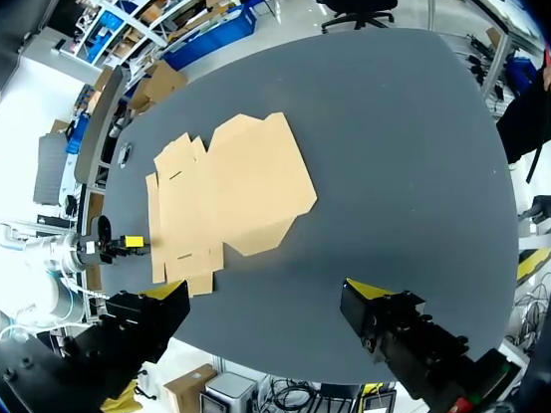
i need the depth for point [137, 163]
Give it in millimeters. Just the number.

561

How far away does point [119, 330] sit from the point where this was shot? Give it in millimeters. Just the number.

48

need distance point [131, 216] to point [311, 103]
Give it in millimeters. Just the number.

567

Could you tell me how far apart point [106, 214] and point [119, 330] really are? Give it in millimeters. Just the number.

828

